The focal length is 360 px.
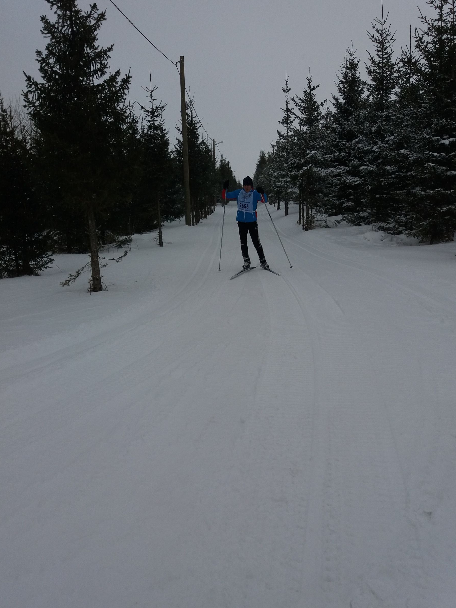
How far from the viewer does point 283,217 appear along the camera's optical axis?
105ft

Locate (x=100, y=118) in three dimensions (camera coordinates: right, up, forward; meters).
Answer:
(-2.58, 3.75, 7.13)

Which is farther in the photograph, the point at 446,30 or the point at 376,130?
the point at 376,130

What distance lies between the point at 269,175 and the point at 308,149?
27.4 m

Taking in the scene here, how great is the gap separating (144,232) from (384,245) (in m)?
15.7

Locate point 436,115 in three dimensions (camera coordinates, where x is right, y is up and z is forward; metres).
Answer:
(6.14, 5.56, 10.51)

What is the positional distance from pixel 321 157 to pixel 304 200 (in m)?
2.56

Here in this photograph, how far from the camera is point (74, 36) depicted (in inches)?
275

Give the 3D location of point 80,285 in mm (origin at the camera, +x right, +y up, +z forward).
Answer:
(-3851, 488, 9256)

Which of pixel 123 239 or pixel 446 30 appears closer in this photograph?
pixel 446 30

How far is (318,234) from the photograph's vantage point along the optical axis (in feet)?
56.0

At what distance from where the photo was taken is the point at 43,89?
6.78 m

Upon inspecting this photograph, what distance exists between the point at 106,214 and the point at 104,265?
122cm

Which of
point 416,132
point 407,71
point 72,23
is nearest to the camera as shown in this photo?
point 72,23

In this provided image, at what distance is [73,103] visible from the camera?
6.97m

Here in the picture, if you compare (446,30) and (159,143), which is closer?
(446,30)

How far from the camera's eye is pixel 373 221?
14763 millimetres

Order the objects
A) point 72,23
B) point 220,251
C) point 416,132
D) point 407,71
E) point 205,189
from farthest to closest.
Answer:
point 205,189 > point 407,71 > point 416,132 > point 220,251 > point 72,23

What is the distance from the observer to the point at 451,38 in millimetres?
10337

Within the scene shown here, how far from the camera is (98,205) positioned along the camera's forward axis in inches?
294

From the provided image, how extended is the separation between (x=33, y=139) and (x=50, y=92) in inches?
37.5

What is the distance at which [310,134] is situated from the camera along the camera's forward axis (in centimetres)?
1784

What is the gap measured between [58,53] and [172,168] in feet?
33.2
